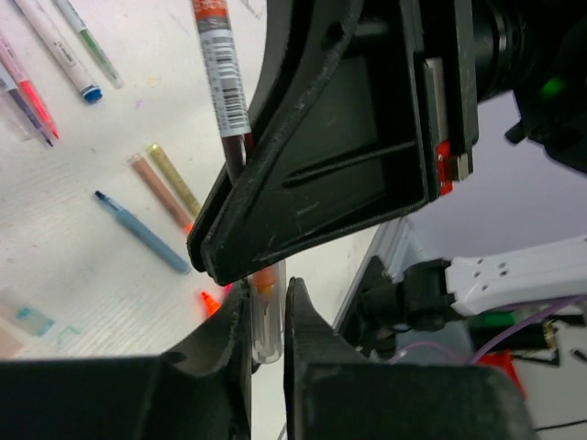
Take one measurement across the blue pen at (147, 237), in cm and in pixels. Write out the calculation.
True size ≈ 10.4 cm
Edge pixels: (95, 192), (188, 272)
Size in the image = √((188 - 95)² + (272 - 192)²) = 123 px
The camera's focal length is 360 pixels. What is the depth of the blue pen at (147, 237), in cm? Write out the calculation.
Depth = focal length × true size / size in the image = 360 × 10.4 / 123 = 30.4 cm
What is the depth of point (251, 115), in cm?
12.4
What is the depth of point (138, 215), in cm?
31.7
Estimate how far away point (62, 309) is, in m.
0.25
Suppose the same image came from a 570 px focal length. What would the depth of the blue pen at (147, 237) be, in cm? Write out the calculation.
Depth = focal length × true size / size in the image = 570 × 10.4 / 123 = 48.2 cm
